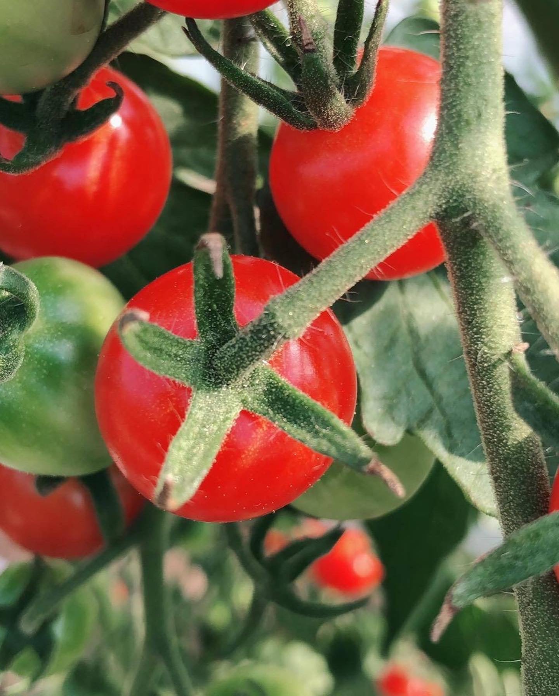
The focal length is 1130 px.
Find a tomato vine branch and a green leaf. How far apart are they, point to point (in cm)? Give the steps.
Tomato vine branch: pixel (237, 145), depth ≈ 14.5 cm
Green leaf: pixel (418, 375), depth ≈ 15.1 cm
Offset in the image plane ≈ 3.8 cm
Depth offset = 15.1 - 14.5 = 0.6 cm
Straight-line distance = √(offset in the image plane² + depth offset²) = √(3.8² + 0.6²) = 3.8 cm
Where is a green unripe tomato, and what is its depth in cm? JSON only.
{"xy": [368, 489], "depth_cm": 16.0}
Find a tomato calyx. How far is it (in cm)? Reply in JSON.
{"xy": [227, 384], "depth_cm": 10.9}
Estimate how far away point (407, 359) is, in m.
0.152
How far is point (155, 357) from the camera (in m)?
0.108
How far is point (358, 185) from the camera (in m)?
0.133
